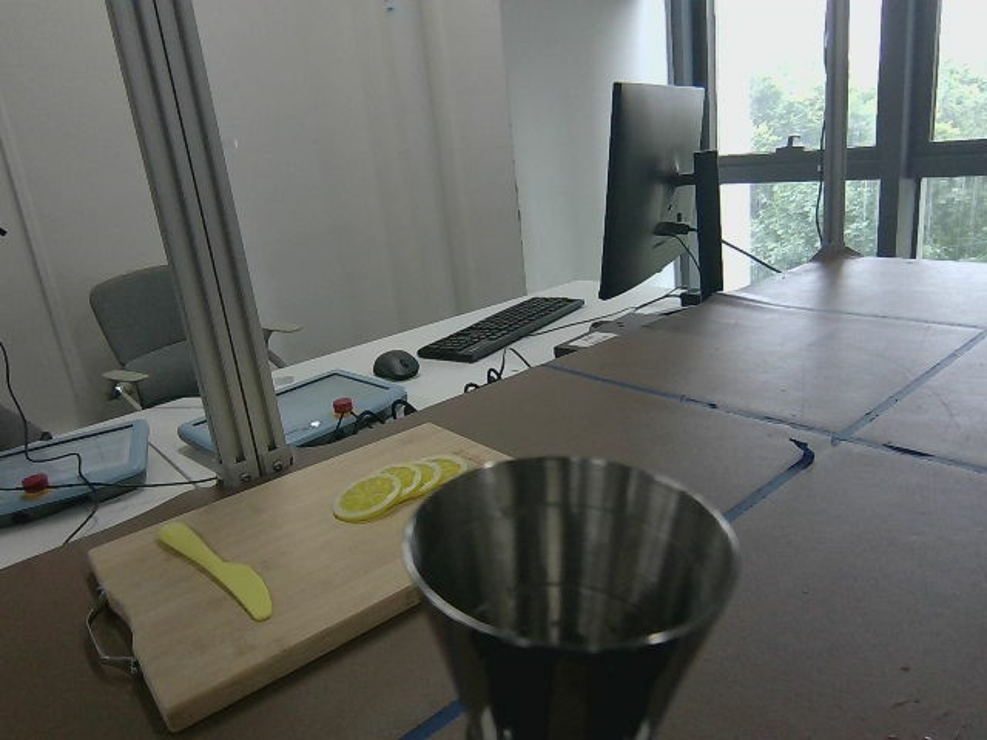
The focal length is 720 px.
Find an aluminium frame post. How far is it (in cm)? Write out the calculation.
Pixel: (201, 247)
Edge pixels: (164, 247), (239, 230)
Span in pixels = sqrt((239 - 164)^2 + (247 - 230)^2) = 77 px
Physical span: about 6.4 cm
Distance from the camera = focal length * physical span / span in pixels = 720 * 6.4 / 77 = 59.8 cm
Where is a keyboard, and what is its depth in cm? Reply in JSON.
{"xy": [503, 329], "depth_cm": 147.8}
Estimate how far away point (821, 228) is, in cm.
138.9
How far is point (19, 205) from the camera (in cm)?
212.0
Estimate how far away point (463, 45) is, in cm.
245.1
